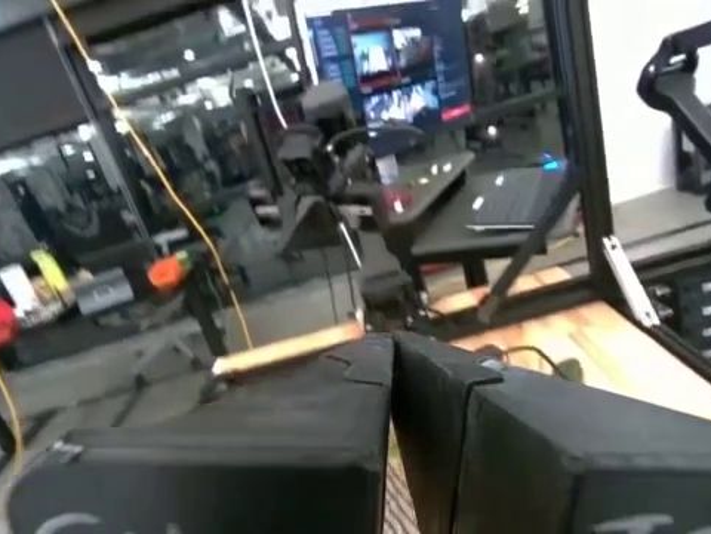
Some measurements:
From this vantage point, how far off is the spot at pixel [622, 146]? Approximately 3.11 m.
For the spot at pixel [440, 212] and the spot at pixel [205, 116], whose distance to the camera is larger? I'd go with the spot at pixel [205, 116].
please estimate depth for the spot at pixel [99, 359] The depth is 3.45 m.
